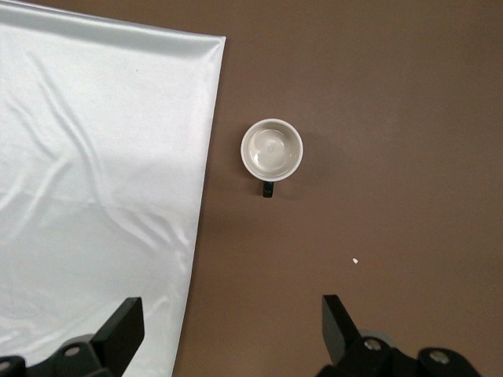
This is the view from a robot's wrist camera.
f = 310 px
Prompt: Which direction along each gripper axis, and how far, to get the fingertips on the cup near (271, 144)? No need to be exact. Spell it out.
Response: right: five centimetres, up: ten centimetres, forward: forty centimetres

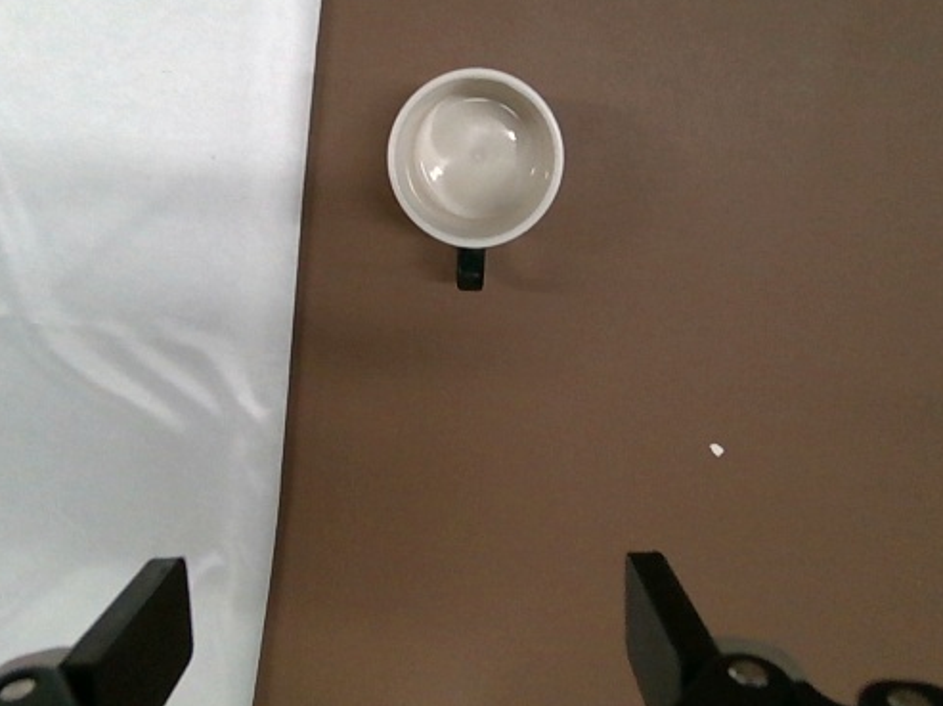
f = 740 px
Prompt: Which direction along each gripper axis, and how far, to get the fingertips on the cup near (477, 144)? No need to be exact. Spell it out.
Response: right: three centimetres, up: twelve centimetres, forward: thirty-three centimetres

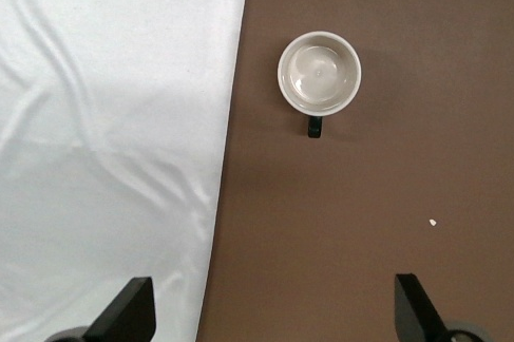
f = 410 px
Prompt: Which direction along each gripper axis, and how far, to get the fingertips on the cup near (319, 64)? No need to be exact. Spell it out.
Response: right: four centimetres, up: ten centimetres, forward: forty centimetres

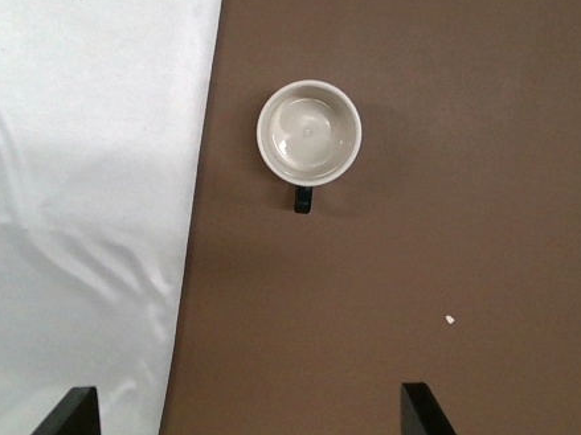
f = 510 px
Prompt: Which direction along each gripper axis, and how far, to get the fingertips on the cup near (310, 123)? No need to be exact. Spell it out.
Response: right: four centimetres, up: ten centimetres, forward: forty centimetres

